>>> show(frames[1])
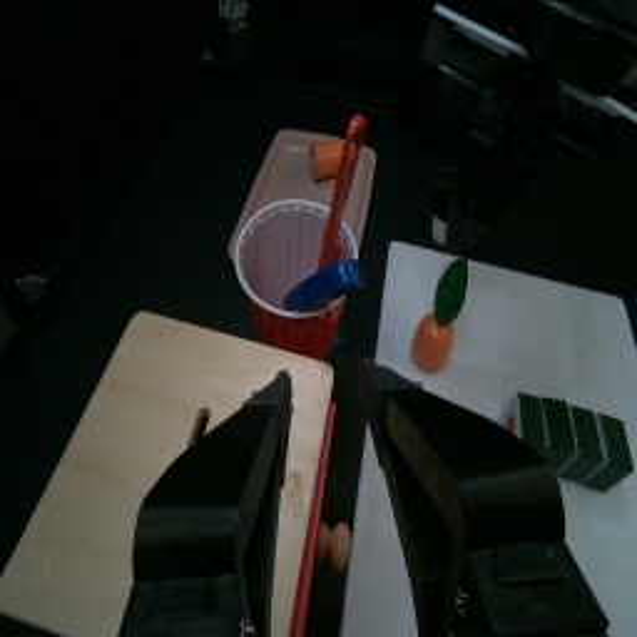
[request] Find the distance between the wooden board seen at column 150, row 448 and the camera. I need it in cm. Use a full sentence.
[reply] The distance from the camera to the wooden board seen at column 150, row 448 comes out to 23.1 centimetres.
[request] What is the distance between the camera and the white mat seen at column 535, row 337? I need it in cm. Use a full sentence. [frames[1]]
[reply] The white mat seen at column 535, row 337 is at a depth of 41.5 centimetres.
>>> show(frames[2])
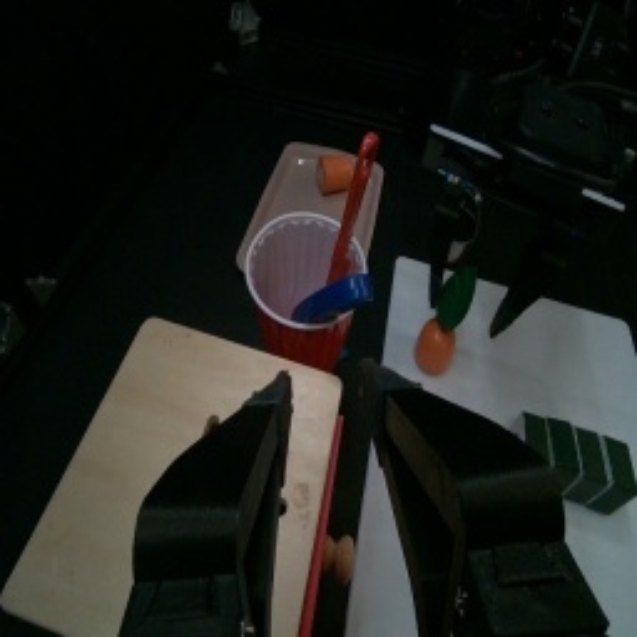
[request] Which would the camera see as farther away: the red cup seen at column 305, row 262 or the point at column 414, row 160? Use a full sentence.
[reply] Looking at the red cup seen at column 305, row 262 and the point at column 414, row 160, the one further back is the point at column 414, row 160.
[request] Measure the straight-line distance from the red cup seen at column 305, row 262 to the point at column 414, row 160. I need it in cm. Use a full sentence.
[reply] The distance from the red cup seen at column 305, row 262 to the point at column 414, row 160 is 29.8 centimetres.
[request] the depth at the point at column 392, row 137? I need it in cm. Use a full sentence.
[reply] The point at column 392, row 137 has a depth from the camera of 60.9 centimetres.
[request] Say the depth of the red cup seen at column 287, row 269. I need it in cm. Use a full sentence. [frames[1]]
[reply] The camera is separated from the red cup seen at column 287, row 269 by 37.7 centimetres.
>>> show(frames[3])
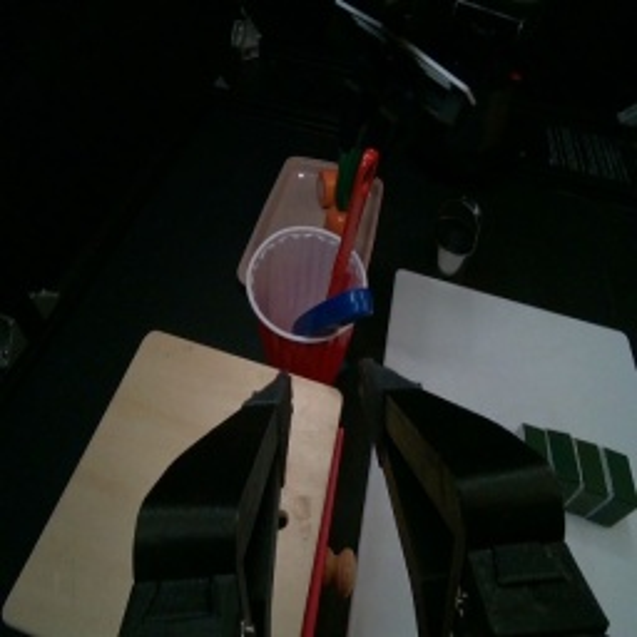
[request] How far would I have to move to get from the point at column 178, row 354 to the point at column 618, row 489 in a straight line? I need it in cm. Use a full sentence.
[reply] The point at column 618, row 489 lies at a distance from the point at column 178, row 354 of about 35.1 centimetres.
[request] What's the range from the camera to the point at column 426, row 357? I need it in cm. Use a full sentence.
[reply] The point at column 426, row 357 is at a depth of 41.9 centimetres.
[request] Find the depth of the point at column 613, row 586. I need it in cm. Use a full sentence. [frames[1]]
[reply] The depth at the point at column 613, row 586 is 30.4 centimetres.
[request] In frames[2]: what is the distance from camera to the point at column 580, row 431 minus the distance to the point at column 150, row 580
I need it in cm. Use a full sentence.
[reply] With the point at column 150, row 580 set to zero depth, the point at column 580, row 431 sits at 25.9 centimetres.
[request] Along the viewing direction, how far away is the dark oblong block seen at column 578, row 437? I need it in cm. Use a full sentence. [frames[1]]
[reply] The dark oblong block seen at column 578, row 437 has a depth from the camera of 31.6 centimetres.
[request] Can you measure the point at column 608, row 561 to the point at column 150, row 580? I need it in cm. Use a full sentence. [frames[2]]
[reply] The estimated distance from the point at column 150, row 580 to the point at column 608, row 561 is 38.6 centimetres.
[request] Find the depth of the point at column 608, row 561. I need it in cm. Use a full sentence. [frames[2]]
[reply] From where the picture was taken, the point at column 608, row 561 is about 32.0 centimetres away.
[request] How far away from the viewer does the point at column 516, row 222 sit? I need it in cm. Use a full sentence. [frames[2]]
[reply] The distance from the camera to the point at column 516, row 222 is 52.8 centimetres.
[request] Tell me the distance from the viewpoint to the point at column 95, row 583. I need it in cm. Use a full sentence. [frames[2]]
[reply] Seen from the camera, the point at column 95, row 583 lies at a depth of 19.8 centimetres.
